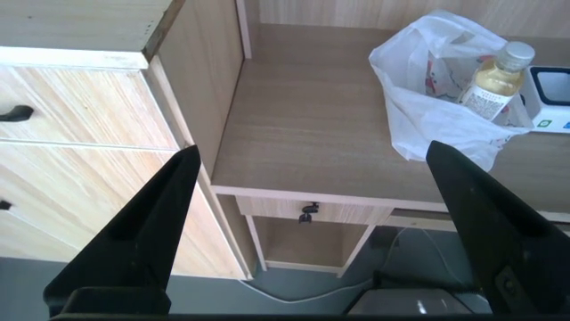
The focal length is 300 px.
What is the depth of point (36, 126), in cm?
36.0
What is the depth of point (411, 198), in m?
0.459
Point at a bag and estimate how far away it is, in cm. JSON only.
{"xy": [426, 61], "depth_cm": 59.3}
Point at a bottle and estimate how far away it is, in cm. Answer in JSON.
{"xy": [493, 87], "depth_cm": 41.7}
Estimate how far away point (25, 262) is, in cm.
111.3
